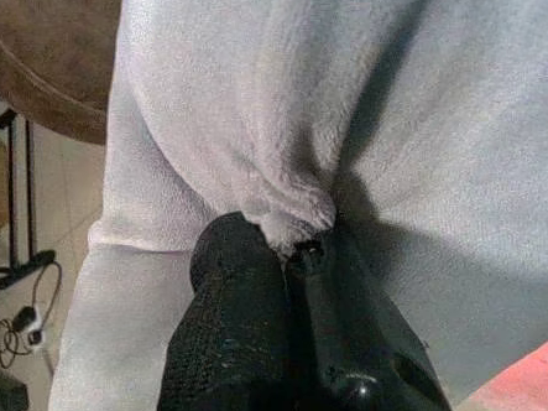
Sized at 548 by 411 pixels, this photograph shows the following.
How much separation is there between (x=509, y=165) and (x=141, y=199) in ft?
0.243

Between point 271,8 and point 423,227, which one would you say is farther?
point 423,227

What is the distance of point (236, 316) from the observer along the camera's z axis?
0.063 metres

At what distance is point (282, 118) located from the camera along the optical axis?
2.80 inches

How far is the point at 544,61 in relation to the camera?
0.067 m

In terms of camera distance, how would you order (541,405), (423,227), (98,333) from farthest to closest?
(541,405)
(98,333)
(423,227)

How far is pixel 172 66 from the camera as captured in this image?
3.17 inches

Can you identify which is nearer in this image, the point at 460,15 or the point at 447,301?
the point at 460,15

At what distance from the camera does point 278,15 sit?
0.209 feet

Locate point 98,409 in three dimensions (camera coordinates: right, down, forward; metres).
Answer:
(-0.036, 0.042, 0.101)

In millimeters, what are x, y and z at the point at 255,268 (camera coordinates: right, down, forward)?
(-3, 9, 70)

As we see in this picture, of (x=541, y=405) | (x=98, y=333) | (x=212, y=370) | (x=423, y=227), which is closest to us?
(x=212, y=370)

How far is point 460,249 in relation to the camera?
9.2 cm

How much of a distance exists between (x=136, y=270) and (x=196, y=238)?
18mm

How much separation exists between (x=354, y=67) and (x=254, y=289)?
3.2cm

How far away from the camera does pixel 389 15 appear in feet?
0.204

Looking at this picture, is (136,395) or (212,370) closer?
(212,370)

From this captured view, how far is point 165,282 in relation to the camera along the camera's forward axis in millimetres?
113

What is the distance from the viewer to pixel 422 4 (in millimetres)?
63

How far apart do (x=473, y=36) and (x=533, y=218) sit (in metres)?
0.035

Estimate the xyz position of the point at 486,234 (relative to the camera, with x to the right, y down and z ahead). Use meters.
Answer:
(0.036, 0.005, 0.089)

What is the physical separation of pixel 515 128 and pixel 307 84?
3.1 cm

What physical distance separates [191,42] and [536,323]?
8.5 centimetres
